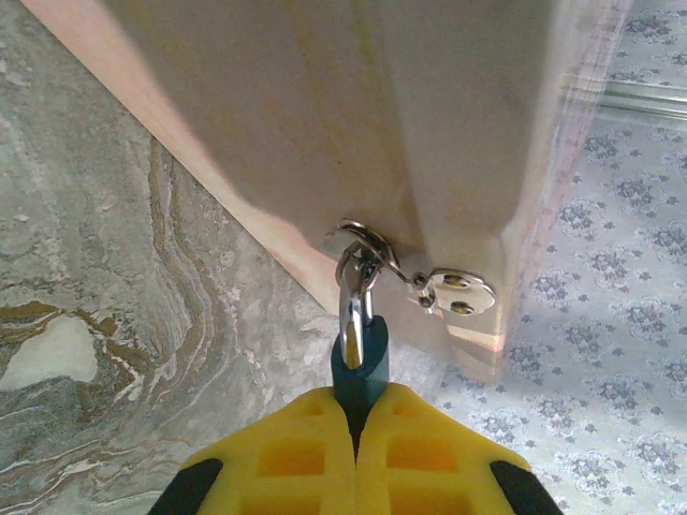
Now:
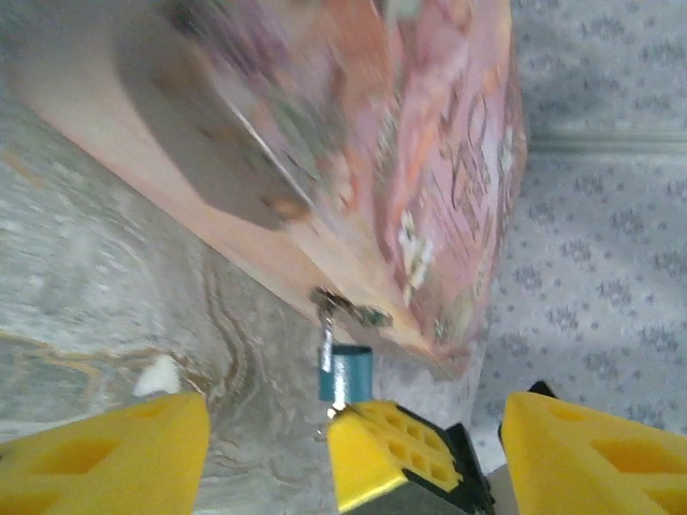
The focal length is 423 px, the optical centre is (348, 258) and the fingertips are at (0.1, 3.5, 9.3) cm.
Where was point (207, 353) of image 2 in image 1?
[151, 313]
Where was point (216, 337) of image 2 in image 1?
[167, 287]
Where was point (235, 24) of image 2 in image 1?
out of view
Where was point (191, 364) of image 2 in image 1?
[121, 331]
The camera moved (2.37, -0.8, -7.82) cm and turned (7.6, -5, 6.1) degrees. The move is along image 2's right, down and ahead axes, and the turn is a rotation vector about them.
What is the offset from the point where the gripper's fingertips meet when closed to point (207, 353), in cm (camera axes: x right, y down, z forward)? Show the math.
Same point in image 1: (151, 313)
Lens distortion: small
Without the rotation = (151, 313) rotated by (-7.6, 5, -6.1) degrees = (199, 387)
Shift in y = 387 − 353 = 34 px
Pixels from centre = 387 − 258 = 129 px
Depth = (focal length × move down − pixels from centre × move ahead) / shift = (423 × (-0.8) − 129 × (-7.82)) / 34 = (-338.4 − (-1008.78)) / 34 = 670.38 / 34 = 19.7 cm
Right of the camera = (x − centre x) × depth / focal length = (207 − 348) × 19.7 / 423 = -6.6 cm
Down from the camera = (y − centre y) × depth / focal length = (353 − 258) × 19.7 / 423 = 4.4 cm
From the fingertips = (right, down, depth) − fingertips = (-6.6, 4.4, 19.7) − (0.1, 3.5, 9.3) = (-6.7, 0.9, 10.4) cm
Between the fingers? no
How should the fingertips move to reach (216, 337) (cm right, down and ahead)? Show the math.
Same point in image 1: (167, 287)
Lens distortion: small
Without the rotation = (167, 287) rotated by (-7.6, 5, -6.1) degrees = (213, 359)
Shift in y = 359 − 337 = 22 px
Pixels from centre = 359 − 258 = 101 px
Depth = (focal length × move down − pixels from centre × move ahead) / shift = (423 × (-0.8) − 101 × (-7.82)) / 22 = (-338.4 − (-789.82)) / 22 = 451.42 / 22 = 20.5 cm
Right of the camera = (x − centre x) × depth / focal length = (216 − 348) × 20.5 / 423 = -6.4 cm
Down from the camera = (y − centre y) × depth / focal length = (337 − 258) × 20.5 / 423 = 3.8 cm
From the fingertips = (right, down, depth) − fingertips = (-6.4, 3.8, 20.5) − (0.1, 3.5, 9.3) = (-6.5, 0.3, 11.2) cm
Between the fingers? no
